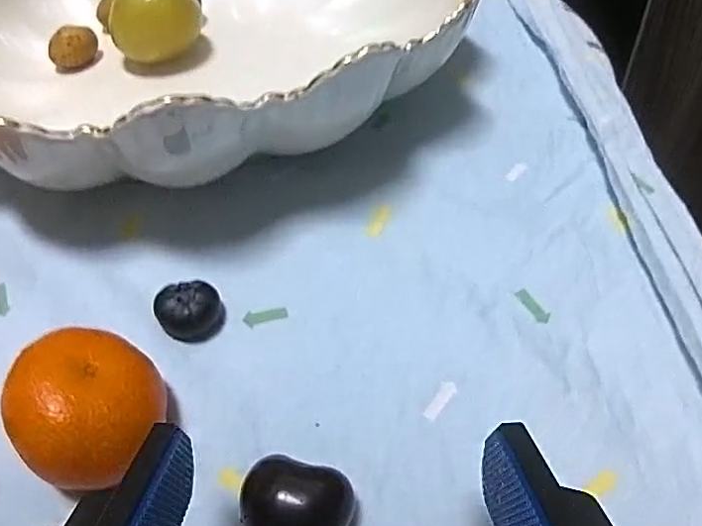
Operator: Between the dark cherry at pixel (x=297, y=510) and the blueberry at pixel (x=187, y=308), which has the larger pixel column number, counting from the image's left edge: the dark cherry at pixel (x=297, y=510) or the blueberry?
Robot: The dark cherry
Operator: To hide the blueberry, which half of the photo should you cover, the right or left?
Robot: Left
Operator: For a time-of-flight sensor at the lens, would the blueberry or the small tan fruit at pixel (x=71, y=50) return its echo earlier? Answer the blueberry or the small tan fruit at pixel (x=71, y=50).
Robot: The blueberry
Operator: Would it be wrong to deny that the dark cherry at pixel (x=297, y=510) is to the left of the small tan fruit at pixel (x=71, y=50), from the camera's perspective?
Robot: No
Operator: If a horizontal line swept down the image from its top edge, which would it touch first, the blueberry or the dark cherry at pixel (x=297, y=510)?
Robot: The blueberry
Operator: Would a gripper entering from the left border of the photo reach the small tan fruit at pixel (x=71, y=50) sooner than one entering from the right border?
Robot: Yes
